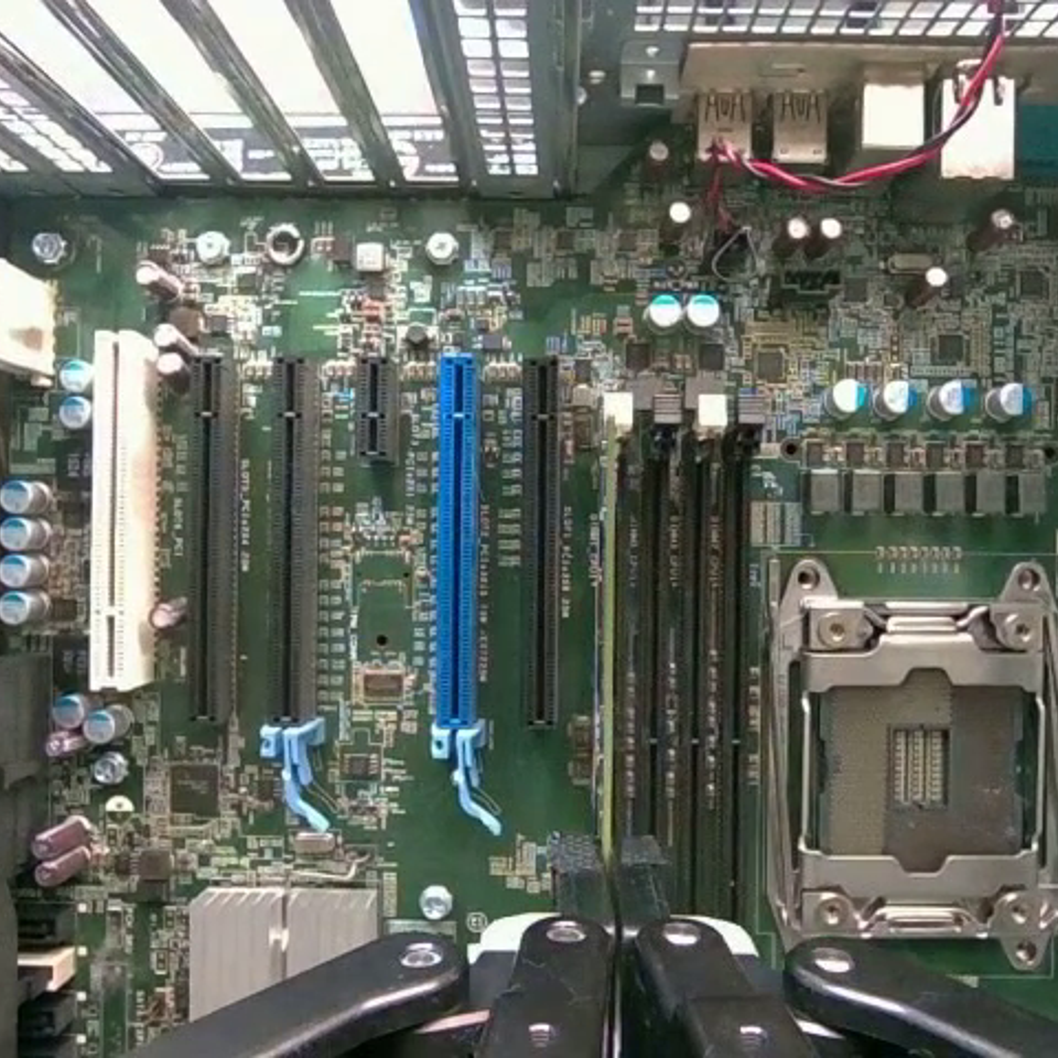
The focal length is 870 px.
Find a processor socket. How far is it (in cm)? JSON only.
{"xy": [931, 759], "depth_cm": 21.8}
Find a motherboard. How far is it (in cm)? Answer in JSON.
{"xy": [411, 267], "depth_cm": 22.1}
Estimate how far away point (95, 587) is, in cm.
20.4
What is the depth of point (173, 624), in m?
0.210
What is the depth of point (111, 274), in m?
0.220
